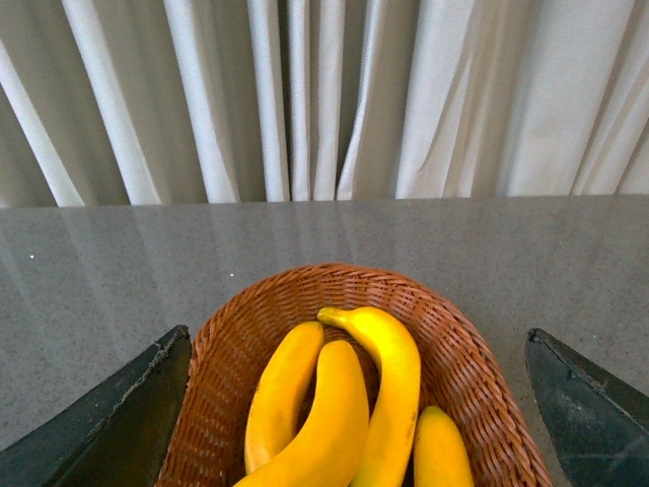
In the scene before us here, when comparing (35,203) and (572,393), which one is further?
(35,203)

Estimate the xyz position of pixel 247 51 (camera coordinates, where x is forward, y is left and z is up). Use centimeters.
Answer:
(56.3, 10.8, 27.6)

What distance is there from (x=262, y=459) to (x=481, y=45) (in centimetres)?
53.2

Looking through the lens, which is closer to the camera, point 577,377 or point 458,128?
point 577,377

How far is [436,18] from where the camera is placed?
0.495 m

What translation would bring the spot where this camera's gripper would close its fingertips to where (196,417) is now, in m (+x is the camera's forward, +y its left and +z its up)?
(0.189, 0.100, -0.099)

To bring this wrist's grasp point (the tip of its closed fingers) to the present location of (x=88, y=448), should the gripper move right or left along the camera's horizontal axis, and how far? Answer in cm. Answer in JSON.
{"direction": "left", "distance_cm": 4.4}

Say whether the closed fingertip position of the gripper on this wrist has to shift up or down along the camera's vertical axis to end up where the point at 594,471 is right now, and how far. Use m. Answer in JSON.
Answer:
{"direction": "down", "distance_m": 0.021}

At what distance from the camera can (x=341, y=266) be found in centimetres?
39.9

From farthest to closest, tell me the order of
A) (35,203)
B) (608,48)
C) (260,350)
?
(35,203) → (608,48) → (260,350)

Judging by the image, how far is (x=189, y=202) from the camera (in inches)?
28.01

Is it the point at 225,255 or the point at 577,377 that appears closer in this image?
the point at 577,377

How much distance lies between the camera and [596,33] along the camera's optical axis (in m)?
0.506

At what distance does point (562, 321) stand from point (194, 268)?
0.435 m

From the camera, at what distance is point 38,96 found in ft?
1.897

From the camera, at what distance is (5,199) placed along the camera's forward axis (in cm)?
67.6

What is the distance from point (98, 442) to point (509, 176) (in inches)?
27.47

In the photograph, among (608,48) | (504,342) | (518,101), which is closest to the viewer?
(504,342)

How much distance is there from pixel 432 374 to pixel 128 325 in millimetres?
320

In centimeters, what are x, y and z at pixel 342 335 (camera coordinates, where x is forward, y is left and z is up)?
(39.3, -1.7, -8.5)

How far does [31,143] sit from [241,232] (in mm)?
356

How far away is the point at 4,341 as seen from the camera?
0.418 metres

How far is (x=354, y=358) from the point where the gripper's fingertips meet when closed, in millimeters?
228

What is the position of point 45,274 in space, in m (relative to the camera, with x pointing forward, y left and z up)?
(0.517, 0.361, -0.034)

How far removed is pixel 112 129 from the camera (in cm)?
60.2

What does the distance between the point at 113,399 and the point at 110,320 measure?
427mm

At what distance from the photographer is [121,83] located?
0.560 m
